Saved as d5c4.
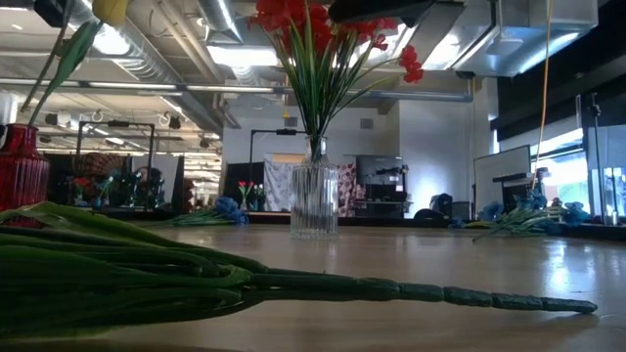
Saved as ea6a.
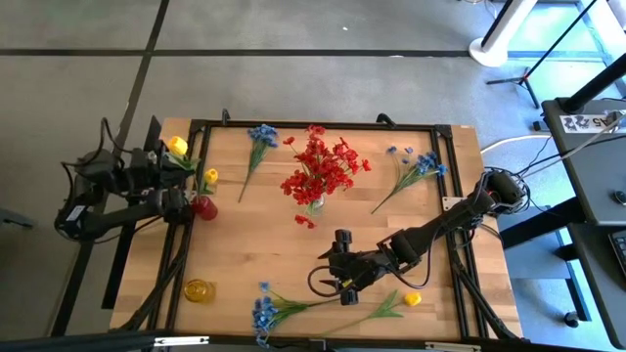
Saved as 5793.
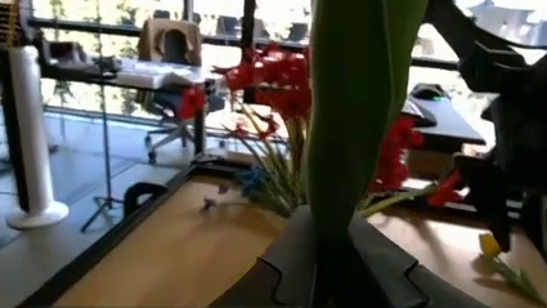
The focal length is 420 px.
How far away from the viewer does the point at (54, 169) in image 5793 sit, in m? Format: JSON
{"estimate_m": 2.87}
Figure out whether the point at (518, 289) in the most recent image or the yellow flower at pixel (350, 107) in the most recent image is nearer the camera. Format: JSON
{"estimate": "yellow flower at pixel (350, 107) in the most recent image"}
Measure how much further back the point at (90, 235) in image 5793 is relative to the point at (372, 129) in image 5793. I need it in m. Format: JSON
{"estimate_m": 2.11}
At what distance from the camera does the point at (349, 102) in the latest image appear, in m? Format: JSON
{"estimate_m": 0.08}
